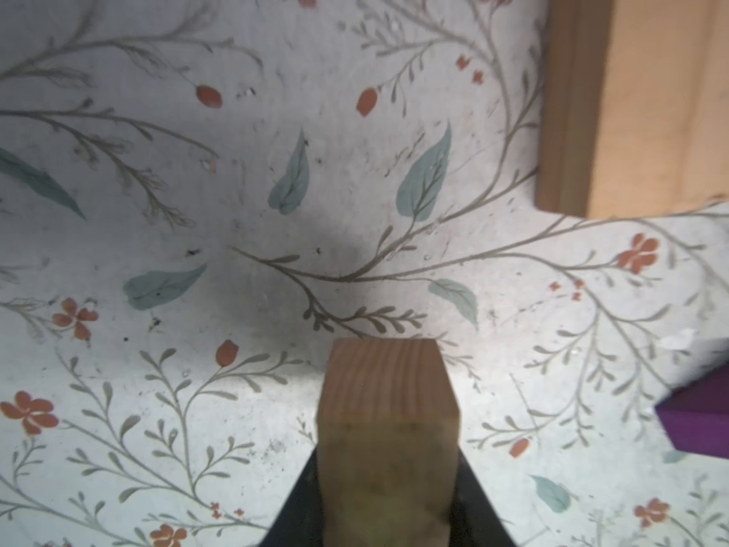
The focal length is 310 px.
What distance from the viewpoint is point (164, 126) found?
4.07 inches

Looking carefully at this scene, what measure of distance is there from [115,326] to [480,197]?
0.142 meters

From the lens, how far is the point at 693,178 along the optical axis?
78 millimetres

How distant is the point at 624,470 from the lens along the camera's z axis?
0.140 metres

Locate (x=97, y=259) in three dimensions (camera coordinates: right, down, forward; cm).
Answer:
(-9.3, -0.5, 11.5)

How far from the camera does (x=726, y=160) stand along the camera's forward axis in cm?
7.6

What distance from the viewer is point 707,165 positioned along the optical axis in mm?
77

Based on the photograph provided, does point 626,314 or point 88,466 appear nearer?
point 626,314

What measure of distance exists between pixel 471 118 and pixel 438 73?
1.7 cm

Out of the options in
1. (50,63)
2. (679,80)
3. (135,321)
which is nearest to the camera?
(679,80)

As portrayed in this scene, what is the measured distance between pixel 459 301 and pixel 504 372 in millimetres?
37

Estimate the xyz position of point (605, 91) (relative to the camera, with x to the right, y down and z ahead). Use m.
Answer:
(0.060, -0.042, 0.073)

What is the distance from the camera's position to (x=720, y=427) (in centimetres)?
11.6

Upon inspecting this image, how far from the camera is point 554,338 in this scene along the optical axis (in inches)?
4.80

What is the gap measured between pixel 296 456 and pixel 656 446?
169 millimetres

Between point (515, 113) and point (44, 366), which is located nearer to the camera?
point (515, 113)

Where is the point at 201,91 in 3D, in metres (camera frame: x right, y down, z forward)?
(-0.051, -0.053, 0.100)

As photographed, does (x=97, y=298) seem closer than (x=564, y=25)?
No

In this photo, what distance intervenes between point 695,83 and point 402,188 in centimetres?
8.0

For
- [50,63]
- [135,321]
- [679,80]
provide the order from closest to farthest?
[679,80], [50,63], [135,321]

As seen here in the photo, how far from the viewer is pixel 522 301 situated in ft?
0.387

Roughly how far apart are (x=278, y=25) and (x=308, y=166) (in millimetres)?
38

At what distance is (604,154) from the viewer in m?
0.076
